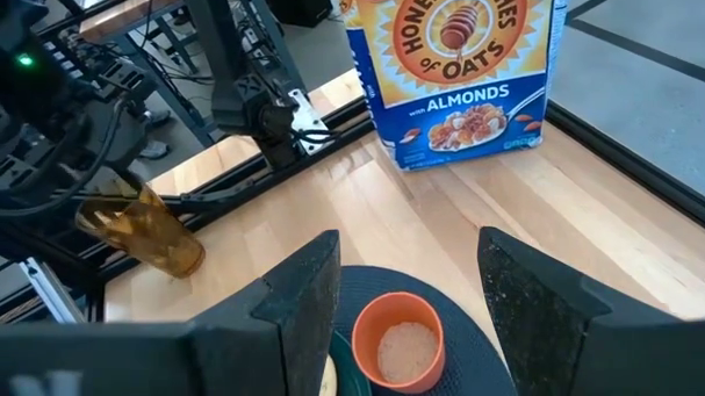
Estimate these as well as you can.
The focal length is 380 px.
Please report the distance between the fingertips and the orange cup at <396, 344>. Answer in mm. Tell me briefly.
The Euclidean distance from the gripper fingertips to the orange cup at <396, 344> is 328 millimetres.
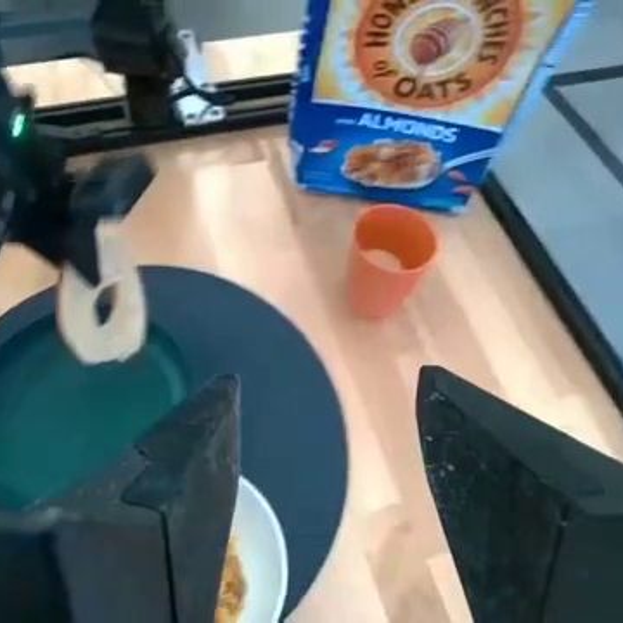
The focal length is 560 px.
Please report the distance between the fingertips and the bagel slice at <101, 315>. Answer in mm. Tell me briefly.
The Euclidean distance from the gripper fingertips to the bagel slice at <101, 315> is 369 millimetres.
